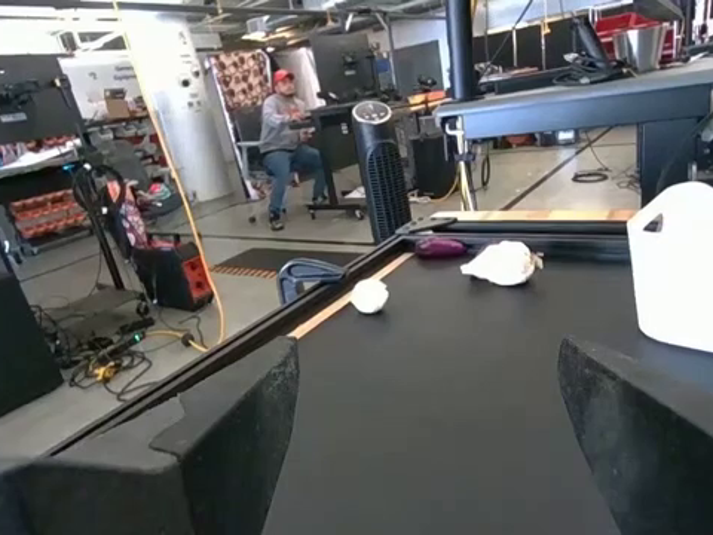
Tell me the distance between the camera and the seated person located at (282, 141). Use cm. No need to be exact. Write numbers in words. Three hundred seventy-one centimetres
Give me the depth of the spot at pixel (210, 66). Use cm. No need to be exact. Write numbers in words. Five hundred ten centimetres
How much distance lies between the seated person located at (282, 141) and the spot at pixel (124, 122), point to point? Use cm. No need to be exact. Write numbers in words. Two hundred ten centimetres
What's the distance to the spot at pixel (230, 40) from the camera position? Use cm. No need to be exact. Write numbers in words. Five hundred twenty-four centimetres
